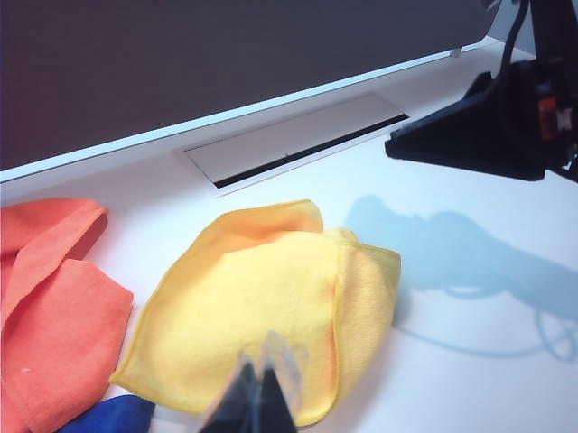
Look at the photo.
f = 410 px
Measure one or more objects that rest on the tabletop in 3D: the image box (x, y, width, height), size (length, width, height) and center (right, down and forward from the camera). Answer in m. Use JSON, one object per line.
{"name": "yellow cloth", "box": [111, 200, 289, 226], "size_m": [0.224, 0.169, 0.082], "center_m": [-0.015, 0.082, 0.342]}

